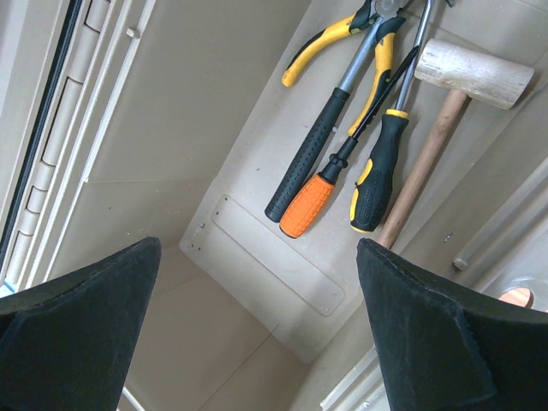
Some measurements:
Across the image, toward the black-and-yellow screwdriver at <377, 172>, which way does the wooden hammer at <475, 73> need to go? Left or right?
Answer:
Left.
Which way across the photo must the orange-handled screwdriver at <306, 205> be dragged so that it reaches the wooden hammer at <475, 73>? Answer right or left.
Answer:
Right.
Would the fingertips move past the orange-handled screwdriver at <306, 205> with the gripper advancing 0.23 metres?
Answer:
Yes.
